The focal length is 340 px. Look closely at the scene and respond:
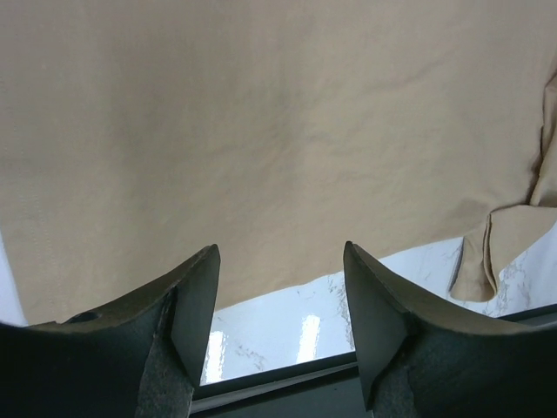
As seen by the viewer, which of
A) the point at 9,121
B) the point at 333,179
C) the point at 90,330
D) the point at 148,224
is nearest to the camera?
the point at 90,330

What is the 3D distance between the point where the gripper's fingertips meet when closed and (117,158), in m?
0.13

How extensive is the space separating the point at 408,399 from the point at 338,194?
0.726 feet

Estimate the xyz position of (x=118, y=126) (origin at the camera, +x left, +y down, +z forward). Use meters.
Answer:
(0.098, -0.050, 0.202)

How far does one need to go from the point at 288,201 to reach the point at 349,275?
137mm

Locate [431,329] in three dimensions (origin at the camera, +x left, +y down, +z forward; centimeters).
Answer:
(-2.7, 2.2, 6.2)

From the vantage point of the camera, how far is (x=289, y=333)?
312 millimetres

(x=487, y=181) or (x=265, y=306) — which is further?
(x=487, y=181)

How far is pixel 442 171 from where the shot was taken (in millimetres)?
333

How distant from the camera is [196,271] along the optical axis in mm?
111

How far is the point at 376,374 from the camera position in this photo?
0.323 ft

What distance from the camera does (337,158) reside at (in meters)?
0.28

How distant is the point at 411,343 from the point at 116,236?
0.20 m

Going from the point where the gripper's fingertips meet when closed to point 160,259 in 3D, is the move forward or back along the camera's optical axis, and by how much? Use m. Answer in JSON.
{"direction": "forward", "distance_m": 0.088}

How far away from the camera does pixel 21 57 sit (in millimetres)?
174

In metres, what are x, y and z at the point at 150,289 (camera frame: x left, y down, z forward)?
(0.037, 0.022, 0.096)

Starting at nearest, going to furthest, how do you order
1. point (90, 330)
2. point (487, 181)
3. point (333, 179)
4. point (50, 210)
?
point (90, 330) < point (50, 210) < point (333, 179) < point (487, 181)

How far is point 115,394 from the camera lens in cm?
6.2

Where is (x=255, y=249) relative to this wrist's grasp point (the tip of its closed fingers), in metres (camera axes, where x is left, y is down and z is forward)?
(0.020, 0.012, 0.119)

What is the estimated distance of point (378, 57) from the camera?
264 millimetres

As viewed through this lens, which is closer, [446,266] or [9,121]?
[9,121]

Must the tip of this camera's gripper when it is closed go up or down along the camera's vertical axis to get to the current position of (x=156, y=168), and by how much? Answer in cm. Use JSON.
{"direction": "up", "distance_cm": 4.6}

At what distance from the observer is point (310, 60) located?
241 mm

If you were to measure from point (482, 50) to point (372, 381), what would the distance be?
32.6 centimetres

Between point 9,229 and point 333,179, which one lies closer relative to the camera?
point 9,229

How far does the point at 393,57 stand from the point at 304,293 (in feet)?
0.69

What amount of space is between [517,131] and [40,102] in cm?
42.7
